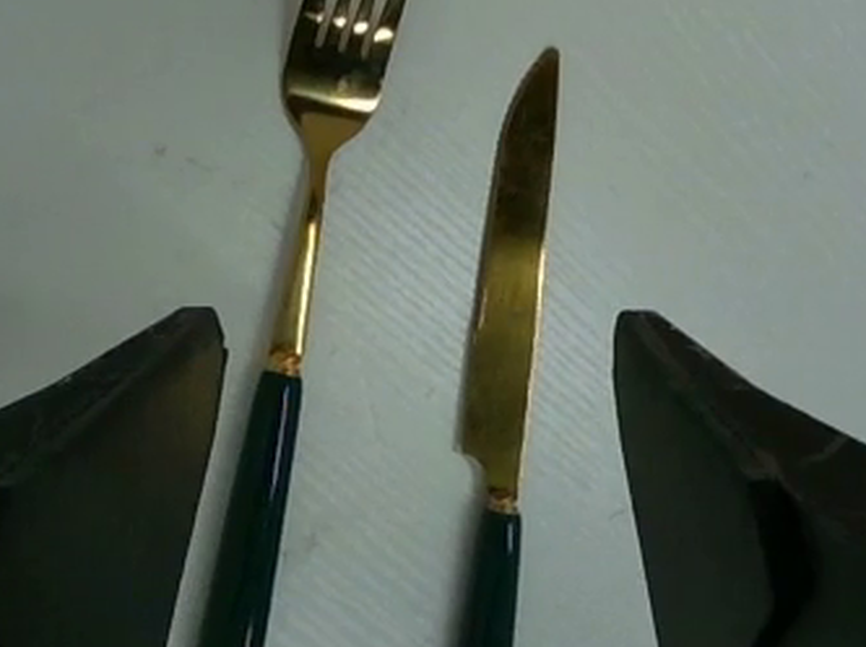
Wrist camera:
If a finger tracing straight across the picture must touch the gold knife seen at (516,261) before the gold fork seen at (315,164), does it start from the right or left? Right.
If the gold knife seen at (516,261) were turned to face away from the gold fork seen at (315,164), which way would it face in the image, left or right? Right.
